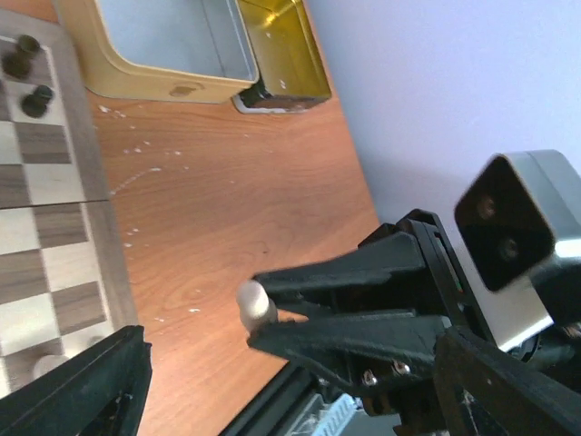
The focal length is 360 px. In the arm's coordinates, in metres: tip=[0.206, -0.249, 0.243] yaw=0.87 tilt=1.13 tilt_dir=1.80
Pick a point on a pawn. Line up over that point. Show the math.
Pawn: pixel (255, 306)
Spot straight below the gripper: (30, 354)
Gap right in the picture ≈ 0.018 m
Gap up in the picture ≈ 0.015 m
Picture right, in the arm's axes = (cos(yaw), sin(yaw)) = (cos(0.87), sin(0.87)) = (0.645, 0.764)
Picture up, in the arm's axes = (-sin(yaw), cos(yaw)) = (-0.764, 0.645)
Move = gap right × picture right + gap up × picture up = 0.018 × (0.645, 0.764) + 0.015 × (-0.764, 0.645) = (0.000, 0.023) m
New position = tip + move = (0.206, -0.249) + (0.000, 0.023) = (0.206, -0.226) m
Distance to move = √(0.000² + 0.023²) = 0.023 m
Lined up before the move (within 0.02 m)? 0.023 ≥ 0.02, so no
